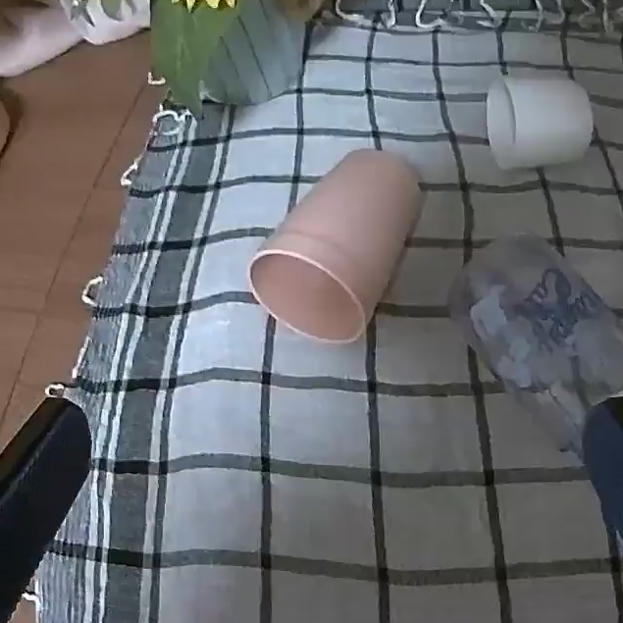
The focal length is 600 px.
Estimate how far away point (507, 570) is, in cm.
25.3
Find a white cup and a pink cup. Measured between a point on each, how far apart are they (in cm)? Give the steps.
White cup: at (537, 119), depth ≈ 37.9 cm
Pink cup: at (333, 246), depth ≈ 30.7 cm
Offset in the image plane ≈ 15.7 cm
Depth offset = 37.9 - 30.7 = 7.2 cm
Straight-line distance = √(offset in the image plane² + depth offset²) = √(15.7² + 7.2²) = 17.3 cm
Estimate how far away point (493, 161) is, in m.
0.429
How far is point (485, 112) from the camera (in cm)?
46.4
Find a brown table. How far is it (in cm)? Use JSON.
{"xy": [19, 233], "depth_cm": 43.7}
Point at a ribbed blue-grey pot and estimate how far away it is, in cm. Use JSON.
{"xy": [259, 48], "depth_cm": 45.5}
